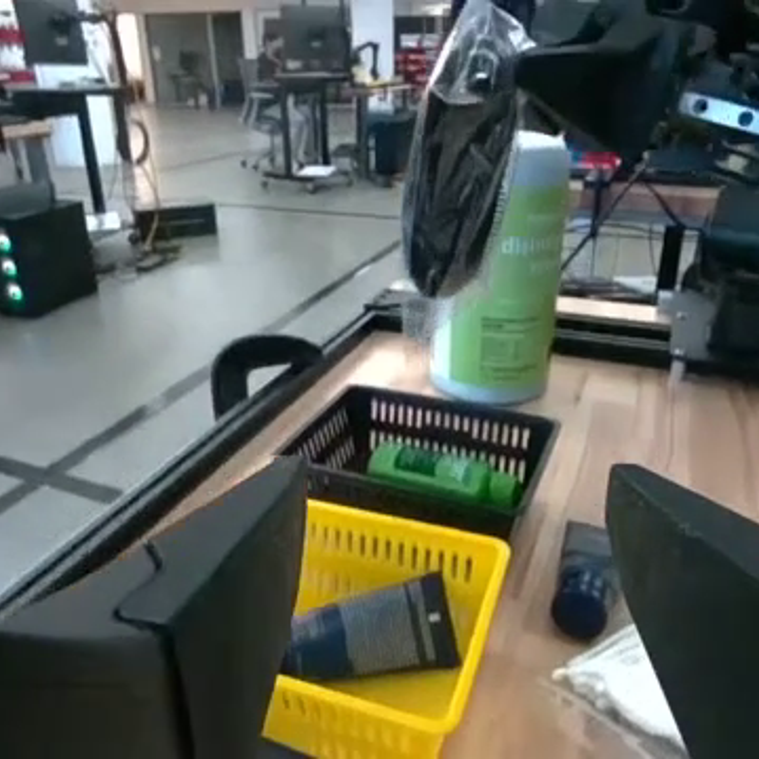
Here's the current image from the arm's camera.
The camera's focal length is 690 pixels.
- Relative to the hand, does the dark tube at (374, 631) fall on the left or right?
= left
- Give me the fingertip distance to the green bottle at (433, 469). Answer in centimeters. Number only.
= 33.9
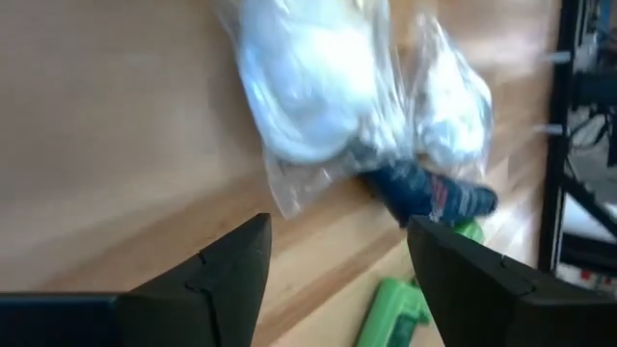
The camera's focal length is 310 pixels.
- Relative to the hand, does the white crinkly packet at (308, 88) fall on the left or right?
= left
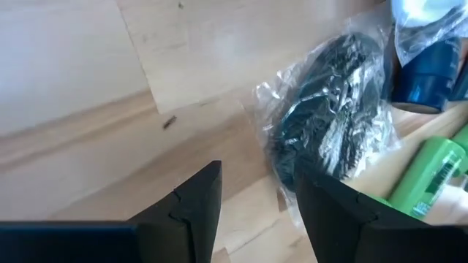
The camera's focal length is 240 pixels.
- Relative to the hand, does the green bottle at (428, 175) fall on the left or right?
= right
